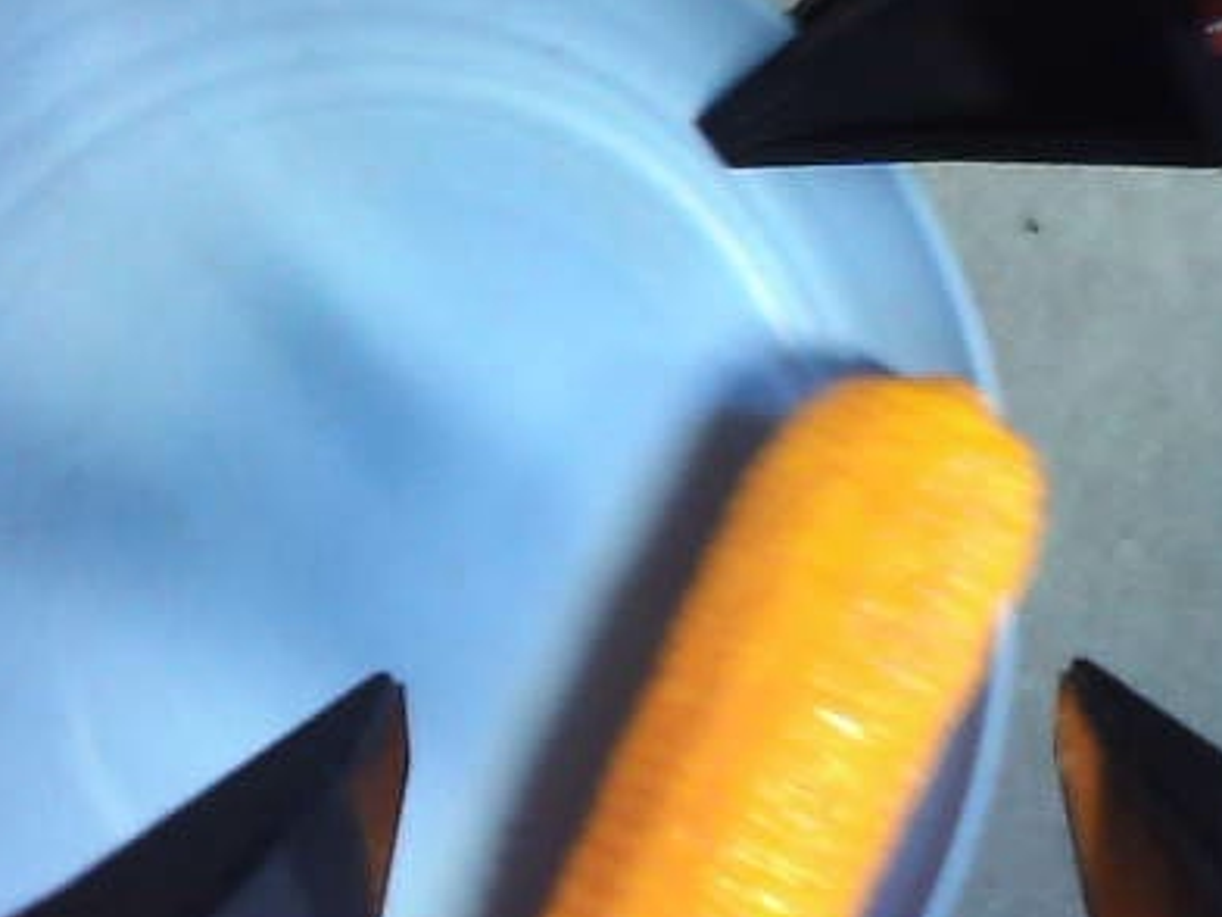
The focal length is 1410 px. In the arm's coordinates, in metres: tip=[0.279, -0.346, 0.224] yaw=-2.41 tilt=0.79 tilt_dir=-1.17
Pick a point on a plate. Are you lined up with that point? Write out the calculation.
Plate: at (260, 304)
Where the gripper would land if lowered vertically: (447, 844)
Gap right in the image ≈ -0.048 m
Gap up in the image ≈ 0.080 m
Image right, in the arm's axes = (cos(yaw), sin(yaw)) = (cos(-2.41), sin(-2.41)) = (-0.744, -0.668)
Image up, in the arm's axes = (-sin(yaw), cos(yaw)) = (0.668, -0.744)
Move = gap right * image right + gap up * image up = -0.048 * (-0.744, -0.668) + 0.080 * (0.668, -0.744) = (0.089, -0.027) m
Target = tip + move = (0.279, -0.346) + (0.089, -0.027) = (0.368, -0.373) m
Distance to move = sqrt(0.089^2 + (-0.027)^2) = 0.093 m
Lined up (within 0.02 m)? 0.093 >= 0.02, so no
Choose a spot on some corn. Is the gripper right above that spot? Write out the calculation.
Corn: at (871, 559)
Where the gripper would land if lowered vertically: (447, 844)
Gap right in the image ≈ 0.053 m
Gap up in the image ≈ 0.040 m
Image right, in the arm's axes = (cos(yaw), sin(yaw)) = (cos(-2.41), sin(-2.41)) = (-0.744, -0.668)
Image up, in the arm's axes = (-sin(yaw), cos(yaw)) = (0.668, -0.744)
Move = gap right * image right + gap up * image up = 0.053 * (-0.744, -0.668) + 0.040 * (0.668, -0.744) = (-0.013, -0.065) m
Target = tip + move = (0.279, -0.346) + (-0.013, -0.065) = (0.266, -0.411) m
Distance to move = sqrt((-0.013)^2 + (-0.065)^2) = 0.066 m
Lined up (within 0.02 m)? 0.066 >= 0.02, so no
